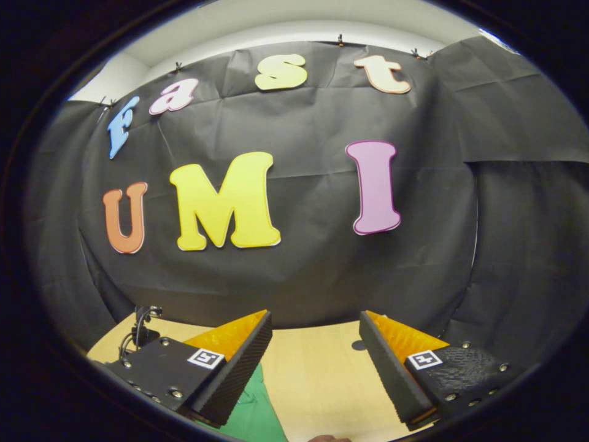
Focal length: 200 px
**Question:** Estimate how far from the lens pixel 444,270 is. [centimetres]
**Answer:** 54.0 cm

**Question:** Taking 40 cm as the threshold, is pixel 217,204 beyond it from the camera?
**Answer:** Yep

**Question:** What depth does the camera see pixel 346,243 at? [centimetres]
**Answer:** 56.1 cm

**Question:** Depth to pixel 372,189, please. [centimetres]
**Answer:** 54.8 cm

